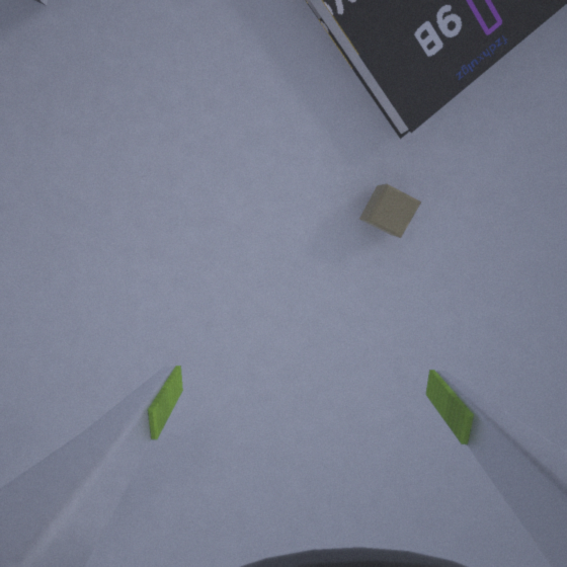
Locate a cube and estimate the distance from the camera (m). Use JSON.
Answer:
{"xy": [390, 210], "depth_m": 0.160}

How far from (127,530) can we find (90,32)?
32.8cm

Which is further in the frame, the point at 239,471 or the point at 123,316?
the point at 239,471

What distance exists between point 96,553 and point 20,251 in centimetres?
24.0

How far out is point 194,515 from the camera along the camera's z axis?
238 millimetres

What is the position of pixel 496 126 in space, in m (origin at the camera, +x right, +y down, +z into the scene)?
(0.114, -0.084, 0.169)

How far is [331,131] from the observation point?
0.17 m

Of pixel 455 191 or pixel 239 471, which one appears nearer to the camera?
pixel 455 191

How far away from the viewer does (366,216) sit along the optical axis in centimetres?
16.9

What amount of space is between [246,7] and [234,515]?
32.3cm

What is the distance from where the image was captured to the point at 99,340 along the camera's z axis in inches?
7.98

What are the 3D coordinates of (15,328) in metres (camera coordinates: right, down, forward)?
(-0.171, 0.029, 0.201)

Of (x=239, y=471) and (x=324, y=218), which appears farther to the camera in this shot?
(x=239, y=471)

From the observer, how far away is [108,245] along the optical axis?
0.19m

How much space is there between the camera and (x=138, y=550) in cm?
24.8

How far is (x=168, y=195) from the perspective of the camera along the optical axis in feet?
0.59

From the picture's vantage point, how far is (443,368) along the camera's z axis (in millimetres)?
205

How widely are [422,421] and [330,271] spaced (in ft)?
0.41
